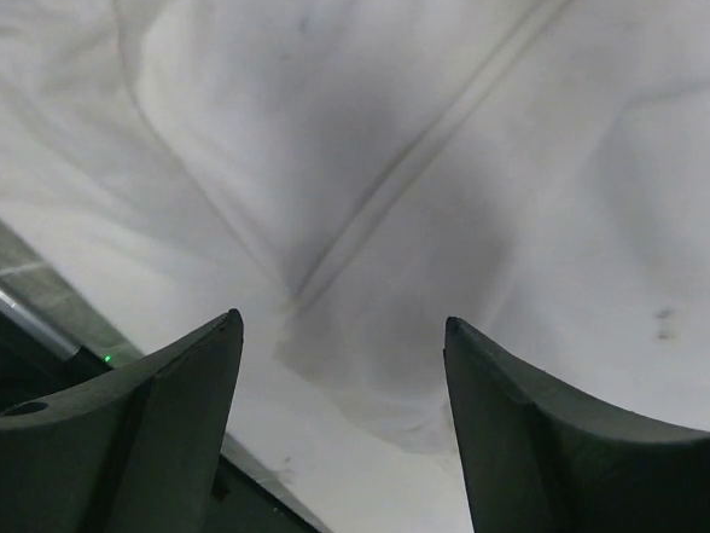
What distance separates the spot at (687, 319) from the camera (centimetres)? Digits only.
19.9
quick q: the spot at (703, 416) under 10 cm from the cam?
no
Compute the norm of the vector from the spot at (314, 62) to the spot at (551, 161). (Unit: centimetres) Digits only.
8.6
